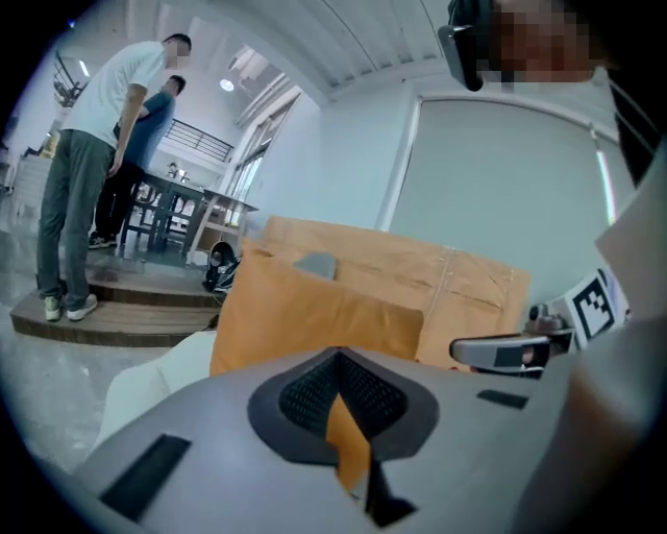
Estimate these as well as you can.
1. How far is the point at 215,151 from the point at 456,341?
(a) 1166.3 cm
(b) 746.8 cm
b
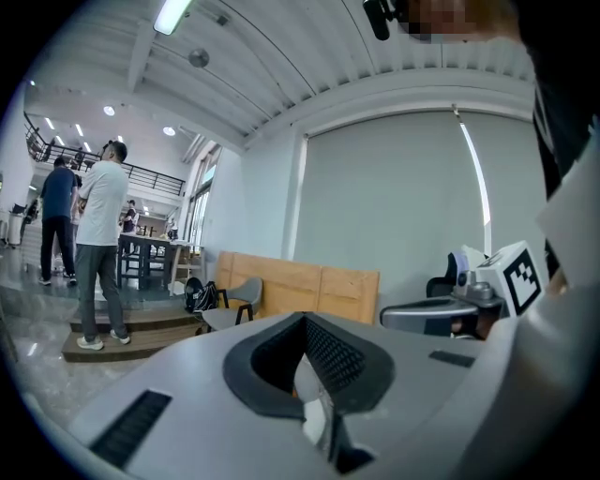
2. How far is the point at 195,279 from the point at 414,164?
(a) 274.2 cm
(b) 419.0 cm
a
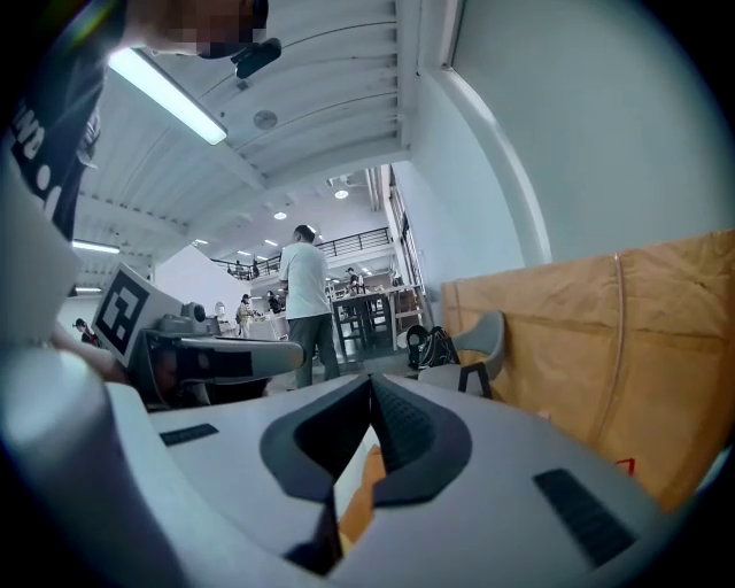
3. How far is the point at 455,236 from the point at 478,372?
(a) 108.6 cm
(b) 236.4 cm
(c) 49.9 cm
a
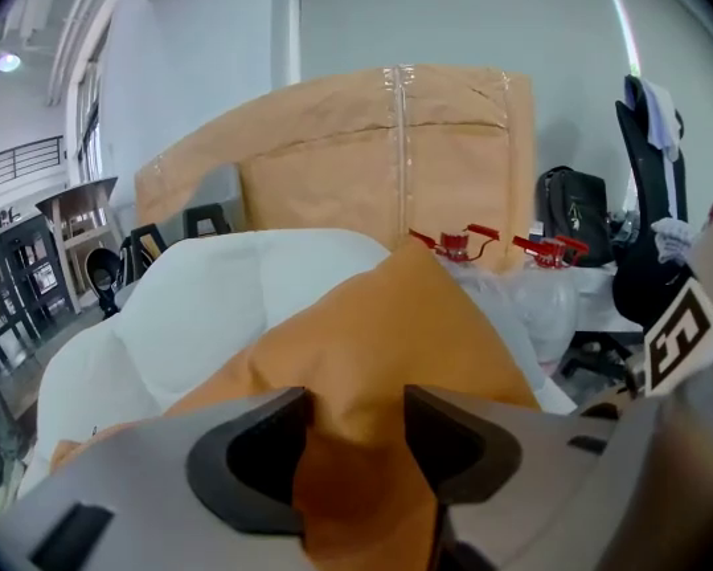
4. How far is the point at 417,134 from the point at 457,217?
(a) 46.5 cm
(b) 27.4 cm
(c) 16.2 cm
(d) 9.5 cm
b
